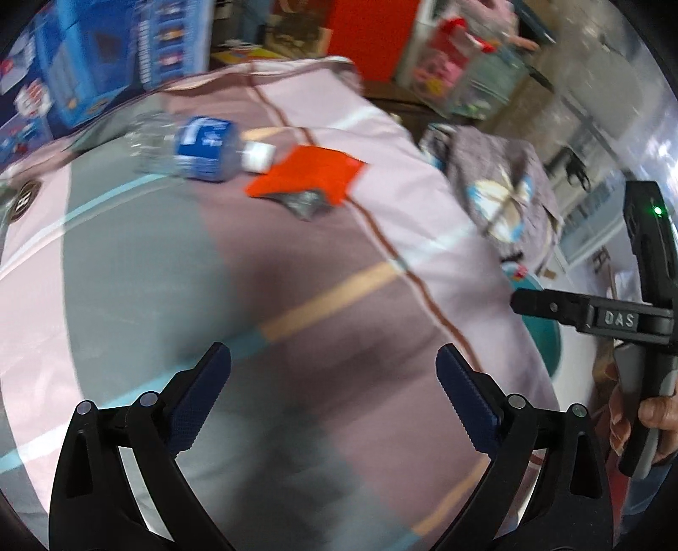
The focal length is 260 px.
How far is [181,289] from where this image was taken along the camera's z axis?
0.17 metres

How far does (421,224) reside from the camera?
0.876 ft

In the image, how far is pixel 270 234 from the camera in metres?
0.22

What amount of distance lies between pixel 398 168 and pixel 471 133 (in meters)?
0.33

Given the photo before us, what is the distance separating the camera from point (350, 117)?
0.963 feet

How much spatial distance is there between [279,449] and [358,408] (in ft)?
0.20

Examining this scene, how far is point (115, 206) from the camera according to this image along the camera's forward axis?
7.38 inches

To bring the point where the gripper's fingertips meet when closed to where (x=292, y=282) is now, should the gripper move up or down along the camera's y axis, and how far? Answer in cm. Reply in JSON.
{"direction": "up", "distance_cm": 2.9}

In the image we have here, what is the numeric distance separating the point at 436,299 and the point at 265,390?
16.7 cm

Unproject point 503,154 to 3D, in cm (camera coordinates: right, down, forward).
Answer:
(39.4, -27.6, 45.2)

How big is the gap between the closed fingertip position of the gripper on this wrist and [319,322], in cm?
6.2

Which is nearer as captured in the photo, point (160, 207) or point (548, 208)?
point (160, 207)

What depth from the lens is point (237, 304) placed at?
182mm

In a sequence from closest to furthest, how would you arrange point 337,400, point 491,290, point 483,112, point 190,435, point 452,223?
point 190,435 → point 337,400 → point 491,290 → point 452,223 → point 483,112

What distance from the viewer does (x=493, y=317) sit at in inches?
8.81

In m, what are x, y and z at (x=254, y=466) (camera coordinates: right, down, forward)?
(-0.050, 0.123, 0.130)

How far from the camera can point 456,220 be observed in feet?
0.88

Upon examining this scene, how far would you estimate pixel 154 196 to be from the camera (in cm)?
20.5

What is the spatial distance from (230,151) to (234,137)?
15 millimetres

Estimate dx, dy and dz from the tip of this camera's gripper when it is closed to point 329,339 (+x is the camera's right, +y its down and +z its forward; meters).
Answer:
(-0.001, 0.012, 0.057)

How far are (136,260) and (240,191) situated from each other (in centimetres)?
11.8

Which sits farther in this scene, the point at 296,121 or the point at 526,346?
the point at 296,121

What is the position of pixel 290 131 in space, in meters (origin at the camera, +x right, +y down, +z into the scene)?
(-0.046, -0.162, 0.258)

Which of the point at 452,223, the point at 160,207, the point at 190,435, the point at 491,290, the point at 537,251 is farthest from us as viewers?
the point at 537,251

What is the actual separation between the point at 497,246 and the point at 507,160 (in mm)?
240

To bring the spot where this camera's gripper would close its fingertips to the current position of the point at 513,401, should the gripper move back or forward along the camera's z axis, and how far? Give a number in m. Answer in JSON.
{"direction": "back", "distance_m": 0.069}
